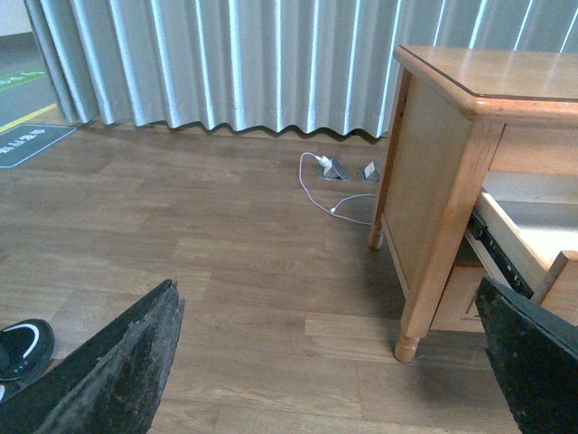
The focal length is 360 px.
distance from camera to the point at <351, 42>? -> approximately 153.2 centimeters
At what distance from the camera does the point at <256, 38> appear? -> approximately 154.8 centimeters
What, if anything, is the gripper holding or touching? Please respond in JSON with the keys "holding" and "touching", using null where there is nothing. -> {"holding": null, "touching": null}
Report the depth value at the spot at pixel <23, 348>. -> approximately 64.1 centimeters
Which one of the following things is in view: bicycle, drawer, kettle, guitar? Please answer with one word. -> Drawer
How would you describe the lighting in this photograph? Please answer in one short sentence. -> The scene is evenly and adequately lit.
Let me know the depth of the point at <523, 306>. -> approximately 8.5 centimeters
